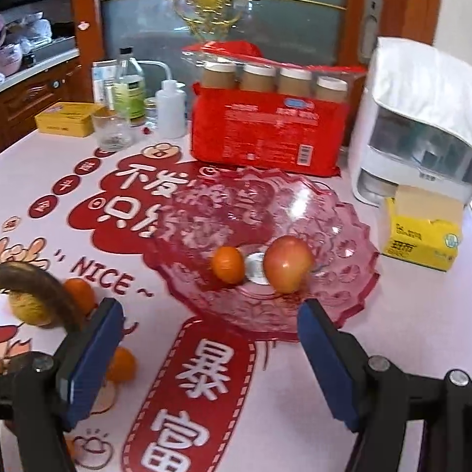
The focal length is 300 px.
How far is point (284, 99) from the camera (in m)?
0.461
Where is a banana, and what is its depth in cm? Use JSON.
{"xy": [12, 275], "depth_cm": 26.5}
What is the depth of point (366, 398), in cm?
6.2
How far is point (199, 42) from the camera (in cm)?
60.4
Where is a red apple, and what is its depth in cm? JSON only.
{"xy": [289, 257], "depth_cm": 32.3}
